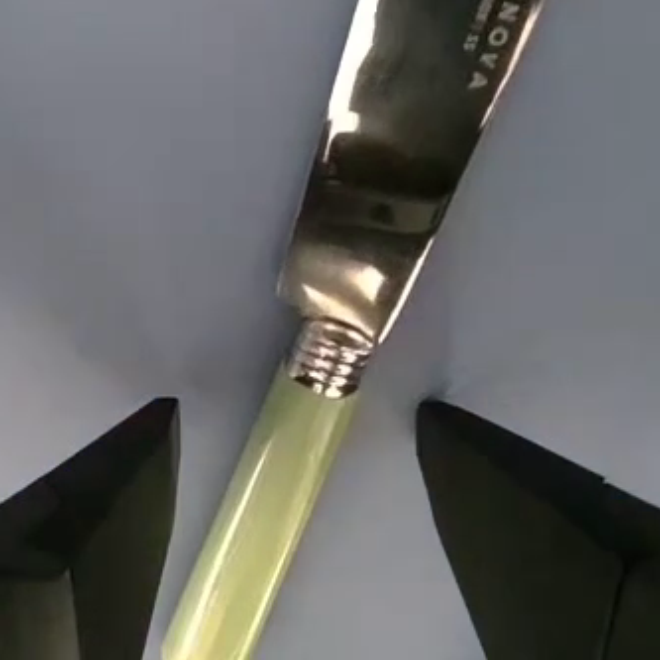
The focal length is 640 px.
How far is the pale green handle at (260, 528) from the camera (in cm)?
11.6
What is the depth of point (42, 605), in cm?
5.1
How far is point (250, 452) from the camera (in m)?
0.112
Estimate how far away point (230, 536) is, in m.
0.116
